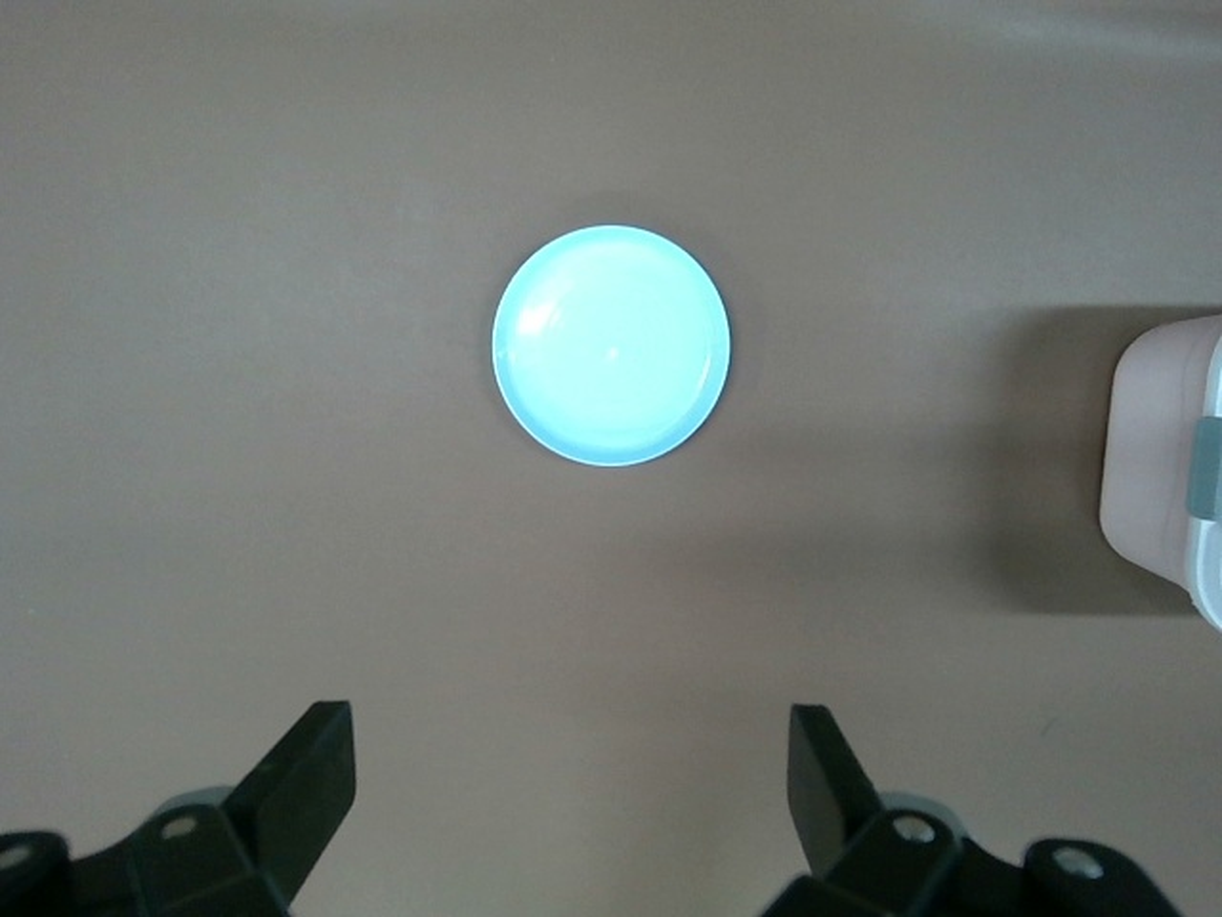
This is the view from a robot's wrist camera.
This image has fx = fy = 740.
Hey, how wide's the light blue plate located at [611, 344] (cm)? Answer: 18.8 cm
